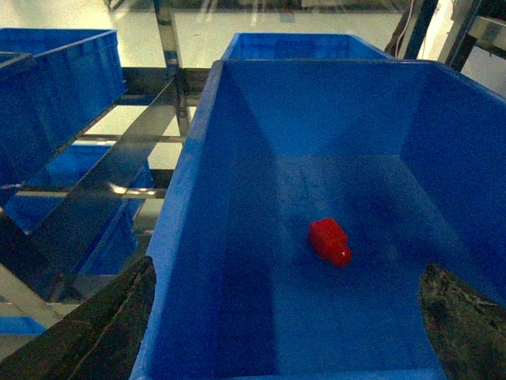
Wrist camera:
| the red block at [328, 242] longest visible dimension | 6.2 cm |
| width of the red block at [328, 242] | 4.3 cm |
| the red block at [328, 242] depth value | 36.7 cm |
